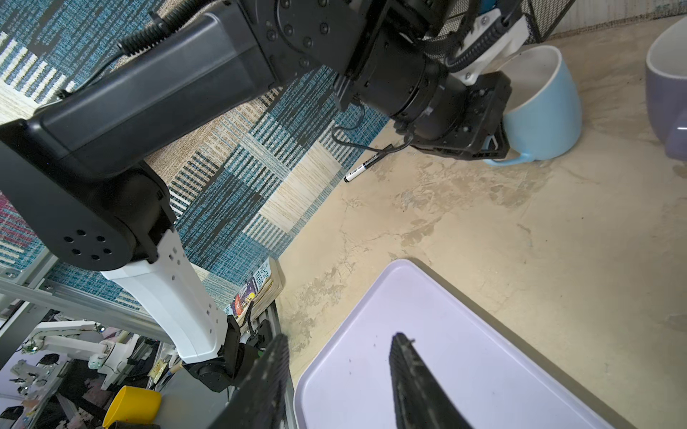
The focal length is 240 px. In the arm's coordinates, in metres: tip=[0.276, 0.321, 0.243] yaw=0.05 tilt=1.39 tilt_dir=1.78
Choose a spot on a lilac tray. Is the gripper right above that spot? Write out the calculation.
Lilac tray: pixel (502, 392)
Spot straight below the gripper: below the image
Offset right in the image ≈ 0.010 m
Offset up in the image ≈ 0.028 m
Image right, in the arm's axes = (cos(yaw), sin(yaw)) = (cos(0.05), sin(0.05)) = (0.999, 0.050)
Image up, in the arm's axes = (-sin(yaw), cos(yaw)) = (-0.050, 0.999)
Move = offset right × image right + offset up × image up = 0.010 × (0.999, 0.050) + 0.028 × (-0.050, 0.999) = (0.009, 0.028) m
New position = tip + move = (0.276, 0.321) + (0.009, 0.028) = (0.285, 0.349) m
Distance to move = √(0.009² + 0.028²) = 0.029 m
Lined up (within 0.02 m)? 0.029 ≥ 0.02, so no
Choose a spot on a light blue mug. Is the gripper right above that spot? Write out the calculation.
Light blue mug: pixel (542, 113)
Spot straight below the gripper: below the image
Offset right in the image ≈ 0.173 m
Offset up in the image ≈ 0.219 m
Image right, in the arm's axes = (cos(yaw), sin(yaw)) = (cos(0.05), sin(0.05)) = (0.999, 0.050)
Image up, in the arm's axes = (-sin(yaw), cos(yaw)) = (-0.050, 0.999)
Move = offset right × image right + offset up × image up = 0.173 × (0.999, 0.050) + 0.219 × (-0.050, 0.999) = (0.162, 0.227) m
New position = tip + move = (0.276, 0.321) + (0.162, 0.227) = (0.438, 0.548) m
Distance to move = √(0.162² + 0.227²) = 0.279 m
Lined up (within 0.02 m)? 0.279 ≥ 0.02, so no
